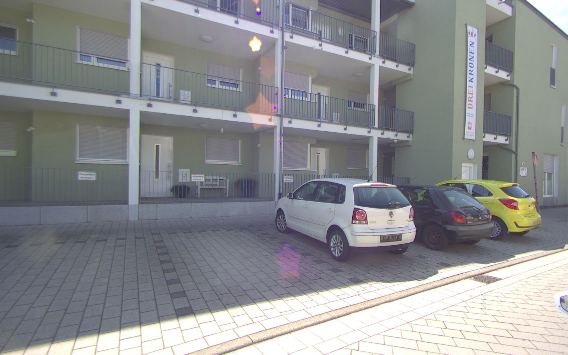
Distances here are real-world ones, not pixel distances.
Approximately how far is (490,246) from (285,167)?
7.87 m

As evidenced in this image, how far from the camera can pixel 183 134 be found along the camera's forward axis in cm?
1130

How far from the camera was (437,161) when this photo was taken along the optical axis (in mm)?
12674

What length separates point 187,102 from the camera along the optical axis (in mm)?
9122

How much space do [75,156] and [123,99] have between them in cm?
271

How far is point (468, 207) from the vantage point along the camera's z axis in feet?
20.1

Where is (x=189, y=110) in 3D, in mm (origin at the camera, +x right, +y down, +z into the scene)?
(-3046, -2090, 9167)

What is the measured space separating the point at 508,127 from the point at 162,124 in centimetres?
1599

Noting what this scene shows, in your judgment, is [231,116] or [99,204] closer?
[99,204]

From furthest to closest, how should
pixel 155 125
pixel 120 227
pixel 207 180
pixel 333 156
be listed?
pixel 333 156 > pixel 207 180 > pixel 155 125 > pixel 120 227

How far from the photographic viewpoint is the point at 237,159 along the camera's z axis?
12519mm

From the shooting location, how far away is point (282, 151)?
1271 centimetres

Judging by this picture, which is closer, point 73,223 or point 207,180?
point 73,223

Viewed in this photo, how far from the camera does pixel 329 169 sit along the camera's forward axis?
47.9ft

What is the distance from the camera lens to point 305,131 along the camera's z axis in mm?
12515

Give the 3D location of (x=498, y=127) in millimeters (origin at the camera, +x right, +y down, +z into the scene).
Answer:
(10300, -2409, 14155)

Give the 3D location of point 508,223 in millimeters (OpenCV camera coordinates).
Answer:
(5704, 1087, 7457)

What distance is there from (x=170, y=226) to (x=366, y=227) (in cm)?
483

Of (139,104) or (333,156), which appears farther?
(333,156)

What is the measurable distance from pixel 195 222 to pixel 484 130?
1545 cm

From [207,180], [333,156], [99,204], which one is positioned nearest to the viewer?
[99,204]

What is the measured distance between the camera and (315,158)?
47.7ft

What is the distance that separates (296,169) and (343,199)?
766cm
